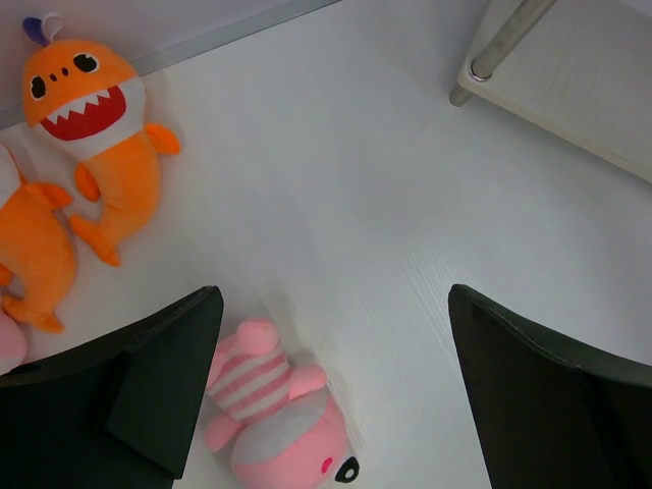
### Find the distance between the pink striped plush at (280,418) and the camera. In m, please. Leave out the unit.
0.375

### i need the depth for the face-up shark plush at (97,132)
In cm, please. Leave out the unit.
38.7

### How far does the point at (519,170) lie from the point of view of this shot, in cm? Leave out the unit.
51.9

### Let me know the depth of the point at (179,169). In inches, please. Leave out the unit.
18.4

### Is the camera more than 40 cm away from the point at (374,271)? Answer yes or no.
Yes

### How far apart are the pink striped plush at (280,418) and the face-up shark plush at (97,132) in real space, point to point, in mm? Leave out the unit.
329

